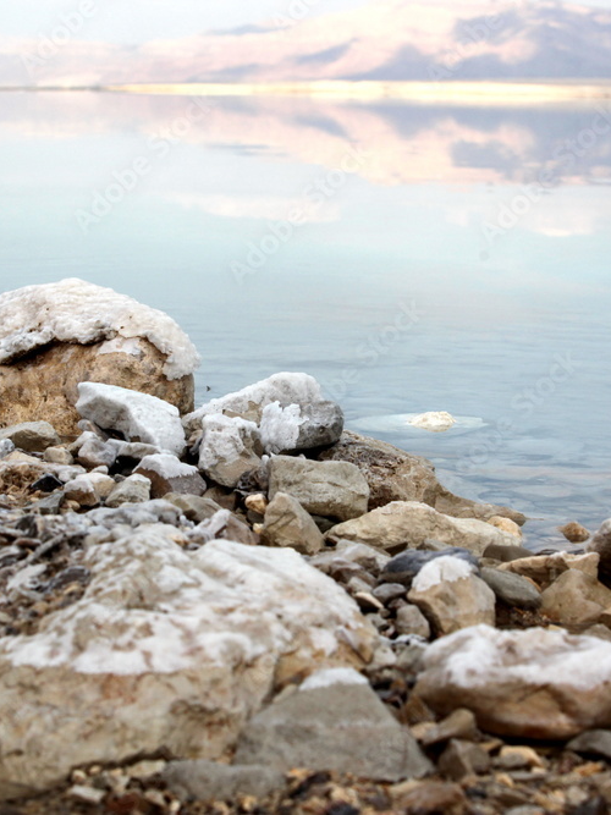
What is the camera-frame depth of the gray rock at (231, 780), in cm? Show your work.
Opposite edges: (162, 780), (285, 780)
Actual size across the line of sight ≈ 37.6 cm
Size in the image = 285 - 162 = 123 px
Focal length ≈ 1170 px
Depth = focal length × actual size / size in the image = 1170 × 37.6 / 123 = 357.7 cm
